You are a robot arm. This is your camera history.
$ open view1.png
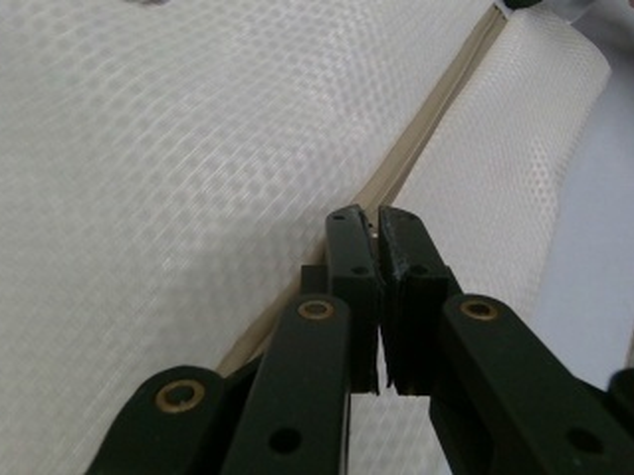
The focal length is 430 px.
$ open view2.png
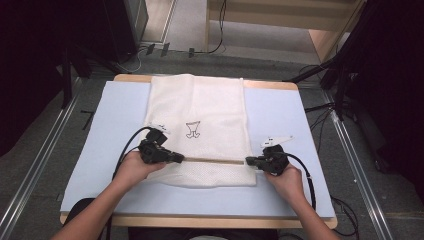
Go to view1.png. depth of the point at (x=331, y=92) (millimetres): 165
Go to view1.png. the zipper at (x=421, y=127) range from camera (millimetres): 182
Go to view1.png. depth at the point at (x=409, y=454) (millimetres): 127
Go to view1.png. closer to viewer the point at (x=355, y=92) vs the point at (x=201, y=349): point at (x=201, y=349)
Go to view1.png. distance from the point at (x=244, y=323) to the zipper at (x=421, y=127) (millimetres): 114
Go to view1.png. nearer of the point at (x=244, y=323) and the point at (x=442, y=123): point at (x=244, y=323)
